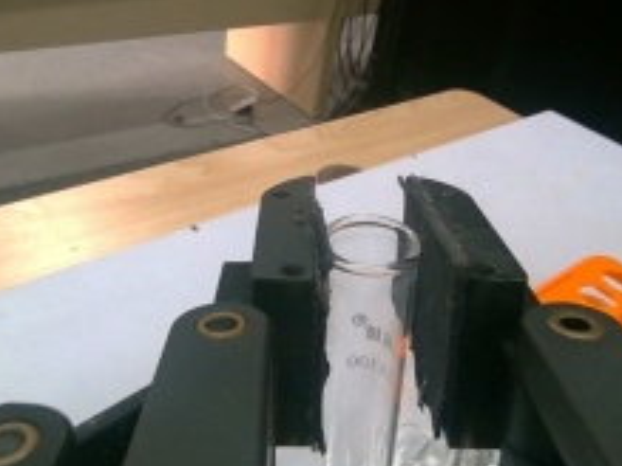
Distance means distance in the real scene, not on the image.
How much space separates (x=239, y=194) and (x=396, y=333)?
1.207ft

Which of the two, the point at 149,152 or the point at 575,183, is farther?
the point at 149,152

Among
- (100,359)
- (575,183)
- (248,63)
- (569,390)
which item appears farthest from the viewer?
(248,63)

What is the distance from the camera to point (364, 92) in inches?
61.95

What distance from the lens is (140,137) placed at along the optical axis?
1.79 m

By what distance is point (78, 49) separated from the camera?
223.7cm

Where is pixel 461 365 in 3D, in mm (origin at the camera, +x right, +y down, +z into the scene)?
(20, 17, 81)

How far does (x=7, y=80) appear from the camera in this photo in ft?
6.45

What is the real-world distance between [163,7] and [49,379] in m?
1.46

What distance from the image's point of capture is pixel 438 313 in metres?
0.09

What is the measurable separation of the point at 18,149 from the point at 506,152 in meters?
1.49

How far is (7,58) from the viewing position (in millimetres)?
2112

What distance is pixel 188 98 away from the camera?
2.04 m

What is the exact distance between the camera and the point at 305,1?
5.929 feet

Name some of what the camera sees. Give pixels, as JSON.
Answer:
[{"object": "glass test tube", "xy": [364, 350]}]

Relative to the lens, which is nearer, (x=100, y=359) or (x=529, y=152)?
(x=100, y=359)

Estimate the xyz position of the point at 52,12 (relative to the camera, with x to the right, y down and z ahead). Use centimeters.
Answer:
(-59.9, -51.0, 139.3)

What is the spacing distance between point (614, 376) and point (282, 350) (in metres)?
0.04
